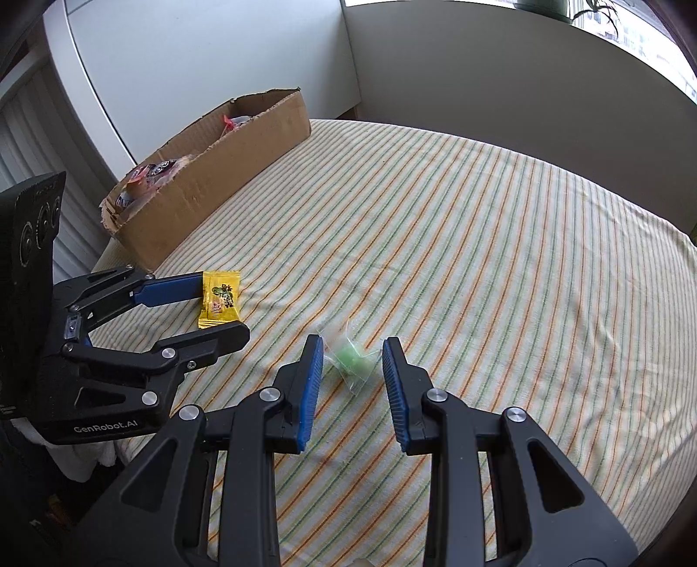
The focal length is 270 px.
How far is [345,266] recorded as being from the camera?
0.174 meters

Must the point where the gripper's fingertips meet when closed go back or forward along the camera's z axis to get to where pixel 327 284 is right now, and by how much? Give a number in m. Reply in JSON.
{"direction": "forward", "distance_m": 0.039}

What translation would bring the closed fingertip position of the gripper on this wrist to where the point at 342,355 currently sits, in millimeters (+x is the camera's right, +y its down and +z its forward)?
(-5, 6, 8)

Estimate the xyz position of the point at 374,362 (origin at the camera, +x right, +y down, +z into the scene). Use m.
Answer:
(0.013, 0.045, 0.133)

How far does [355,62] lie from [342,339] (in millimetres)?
764

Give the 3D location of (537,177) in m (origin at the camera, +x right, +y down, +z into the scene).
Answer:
(0.174, -0.091, 0.192)

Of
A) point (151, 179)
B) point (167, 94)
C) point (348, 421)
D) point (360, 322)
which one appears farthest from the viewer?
point (167, 94)

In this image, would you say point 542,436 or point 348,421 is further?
point 348,421

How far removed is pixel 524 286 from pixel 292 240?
0.540ft

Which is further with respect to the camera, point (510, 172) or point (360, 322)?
point (510, 172)

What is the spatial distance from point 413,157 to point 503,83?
0.477 meters

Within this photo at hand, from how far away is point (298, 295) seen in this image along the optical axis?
6.56 inches

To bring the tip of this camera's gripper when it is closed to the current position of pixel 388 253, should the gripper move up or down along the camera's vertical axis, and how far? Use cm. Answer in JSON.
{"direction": "up", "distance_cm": 5.1}

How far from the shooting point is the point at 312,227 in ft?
0.660

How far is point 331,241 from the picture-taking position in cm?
18.9

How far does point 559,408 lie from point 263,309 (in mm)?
184

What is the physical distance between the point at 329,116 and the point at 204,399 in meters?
0.688

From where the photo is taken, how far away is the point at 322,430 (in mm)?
116

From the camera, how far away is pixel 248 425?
62mm

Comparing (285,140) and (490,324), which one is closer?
(490,324)

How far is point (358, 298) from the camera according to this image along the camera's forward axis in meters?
0.158

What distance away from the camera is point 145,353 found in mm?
93

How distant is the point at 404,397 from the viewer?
0.079 metres

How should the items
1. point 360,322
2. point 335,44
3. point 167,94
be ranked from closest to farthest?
point 360,322
point 167,94
point 335,44

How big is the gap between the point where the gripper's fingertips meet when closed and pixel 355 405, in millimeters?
29

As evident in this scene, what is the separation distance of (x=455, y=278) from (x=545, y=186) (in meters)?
0.141

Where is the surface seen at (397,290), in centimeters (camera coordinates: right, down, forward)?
(2.8, 0.9, 15.7)
